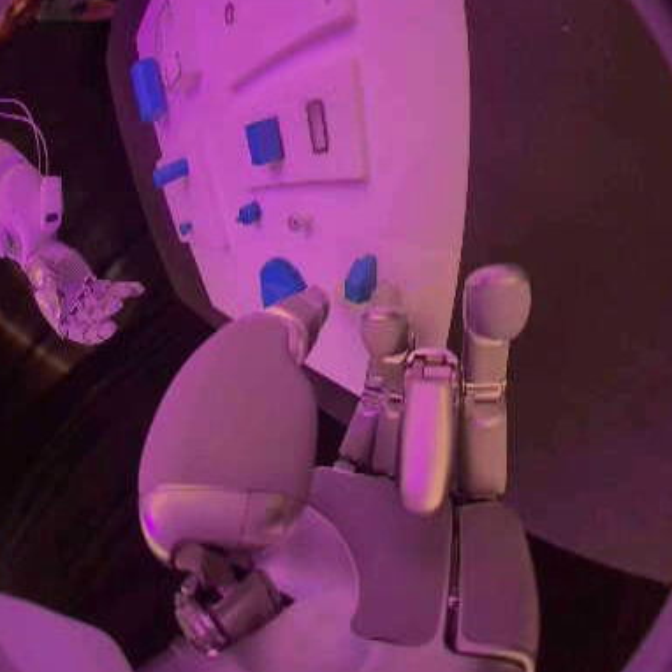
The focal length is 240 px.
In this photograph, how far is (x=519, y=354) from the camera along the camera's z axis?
0.12 meters

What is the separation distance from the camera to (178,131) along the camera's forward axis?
19.8 cm

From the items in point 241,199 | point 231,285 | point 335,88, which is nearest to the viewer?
point 335,88

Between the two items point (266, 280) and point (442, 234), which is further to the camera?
point (266, 280)

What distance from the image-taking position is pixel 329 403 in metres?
0.30

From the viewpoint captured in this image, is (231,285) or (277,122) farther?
(231,285)

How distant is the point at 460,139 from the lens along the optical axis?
0.09 metres

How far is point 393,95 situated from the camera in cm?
9.0

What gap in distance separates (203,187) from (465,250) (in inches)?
9.72

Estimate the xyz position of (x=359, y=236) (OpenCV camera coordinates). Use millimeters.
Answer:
(15, -50, 145)

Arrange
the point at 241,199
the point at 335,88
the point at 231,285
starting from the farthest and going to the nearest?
1. the point at 231,285
2. the point at 241,199
3. the point at 335,88

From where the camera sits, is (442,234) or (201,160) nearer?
(442,234)

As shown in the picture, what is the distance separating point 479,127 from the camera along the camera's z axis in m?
0.08

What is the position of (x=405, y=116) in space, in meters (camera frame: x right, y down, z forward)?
(0.034, -0.082, 0.093)

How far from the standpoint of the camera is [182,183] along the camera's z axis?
230 mm

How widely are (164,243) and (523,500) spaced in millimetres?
687

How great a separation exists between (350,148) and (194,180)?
20.1cm

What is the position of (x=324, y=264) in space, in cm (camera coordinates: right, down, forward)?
(-0.9, -4.3, 17.7)

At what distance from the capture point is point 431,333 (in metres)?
0.15

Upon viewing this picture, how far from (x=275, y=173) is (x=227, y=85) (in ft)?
0.24

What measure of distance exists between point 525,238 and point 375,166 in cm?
8.1

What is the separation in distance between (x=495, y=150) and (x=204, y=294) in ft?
1.41

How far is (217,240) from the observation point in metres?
0.24
